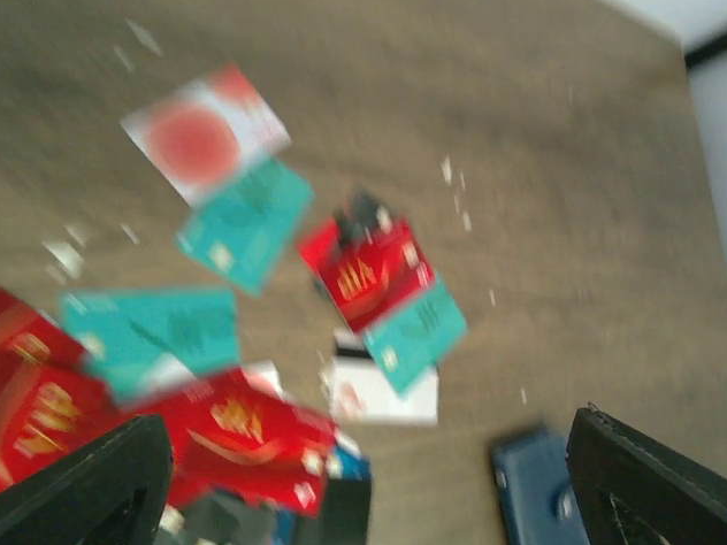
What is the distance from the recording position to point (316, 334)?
0.289 metres

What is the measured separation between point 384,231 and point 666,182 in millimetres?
453

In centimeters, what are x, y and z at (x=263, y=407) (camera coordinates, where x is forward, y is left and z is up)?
(26.0, 5.7, -7.8)

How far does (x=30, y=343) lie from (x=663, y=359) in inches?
22.29

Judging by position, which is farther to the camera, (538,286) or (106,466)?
(538,286)

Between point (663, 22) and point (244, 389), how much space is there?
76.0 centimetres

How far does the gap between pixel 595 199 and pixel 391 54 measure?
10.65 inches

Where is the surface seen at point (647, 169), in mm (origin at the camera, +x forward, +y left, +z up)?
(550, -351, 127)

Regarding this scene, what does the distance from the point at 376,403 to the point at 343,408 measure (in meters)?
0.025

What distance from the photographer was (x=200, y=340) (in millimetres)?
252

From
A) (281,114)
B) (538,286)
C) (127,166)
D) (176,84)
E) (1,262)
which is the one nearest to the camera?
(1,262)

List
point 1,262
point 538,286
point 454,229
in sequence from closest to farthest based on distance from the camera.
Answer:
point 1,262, point 454,229, point 538,286

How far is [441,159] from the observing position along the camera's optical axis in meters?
0.374

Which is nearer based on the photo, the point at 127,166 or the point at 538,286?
the point at 127,166

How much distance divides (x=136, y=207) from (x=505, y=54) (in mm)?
378

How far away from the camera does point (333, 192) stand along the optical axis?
1.032 ft

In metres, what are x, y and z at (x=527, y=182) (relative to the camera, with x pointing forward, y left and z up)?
(0.426, -0.156, 0.086)

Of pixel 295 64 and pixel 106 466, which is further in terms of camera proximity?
pixel 295 64

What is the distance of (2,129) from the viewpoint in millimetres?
224

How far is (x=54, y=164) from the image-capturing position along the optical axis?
23.3 cm

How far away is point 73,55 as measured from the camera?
0.246m

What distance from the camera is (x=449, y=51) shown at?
1.327ft

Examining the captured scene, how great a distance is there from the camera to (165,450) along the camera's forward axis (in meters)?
0.093
